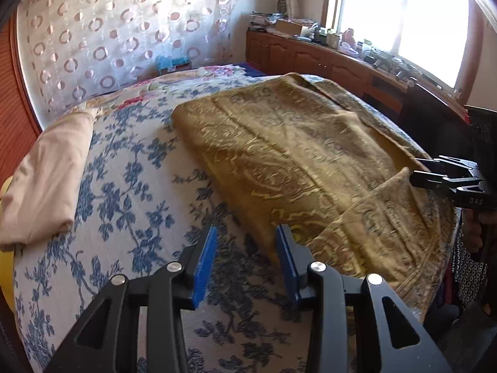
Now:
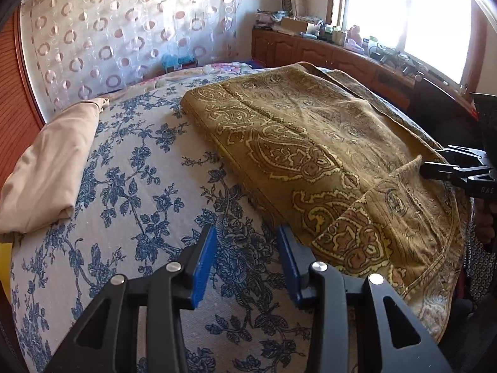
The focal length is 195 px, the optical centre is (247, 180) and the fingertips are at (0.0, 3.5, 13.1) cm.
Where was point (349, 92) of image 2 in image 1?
[337, 104]
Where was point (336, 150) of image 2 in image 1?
[317, 170]
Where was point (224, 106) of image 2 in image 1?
[212, 122]
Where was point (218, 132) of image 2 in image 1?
[205, 149]
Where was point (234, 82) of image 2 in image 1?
[223, 96]
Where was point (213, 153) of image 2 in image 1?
[201, 171]
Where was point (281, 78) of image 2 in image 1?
[269, 91]
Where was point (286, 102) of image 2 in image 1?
[272, 118]
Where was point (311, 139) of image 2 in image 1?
[293, 159]
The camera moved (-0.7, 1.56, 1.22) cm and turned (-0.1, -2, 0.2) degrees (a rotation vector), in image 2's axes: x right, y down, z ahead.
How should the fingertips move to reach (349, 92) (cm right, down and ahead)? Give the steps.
Same point in image 1: (337, 104)
Lens distortion: too large to triangulate
Estimated depth ~ 25.0 cm
Right of the camera ~ 16.0 cm
Down from the camera ~ -13.8 cm
From the fingertips = (right, down, depth) - fingertips = (16.0, -13.8, 25.0) - (0.0, 3.5, 13.1) = (16.0, -17.3, 11.9) cm
Would the fingertips close on that exact spot? no
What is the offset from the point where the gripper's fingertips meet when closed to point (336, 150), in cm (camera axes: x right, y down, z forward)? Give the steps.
Same point in image 1: (317, 170)
Lens distortion: too large to triangulate
Estimated depth ~ 14.8 cm
Right of the camera ~ 7.4 cm
Down from the camera ~ -2.5 cm
From the fingertips = (right, down, depth) - fingertips = (7.4, -2.5, 14.8) - (0.0, 3.5, 13.1) = (7.4, -6.0, 1.7) cm
Would the fingertips close on that exact spot? no
